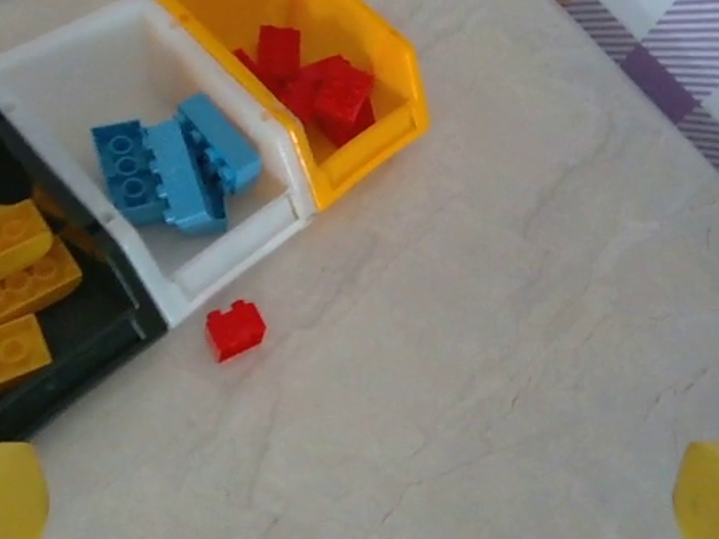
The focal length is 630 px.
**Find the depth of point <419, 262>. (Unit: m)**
0.458 metres

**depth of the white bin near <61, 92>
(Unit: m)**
0.394 metres

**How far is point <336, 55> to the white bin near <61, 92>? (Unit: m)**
0.193 metres

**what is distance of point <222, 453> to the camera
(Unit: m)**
0.376 metres

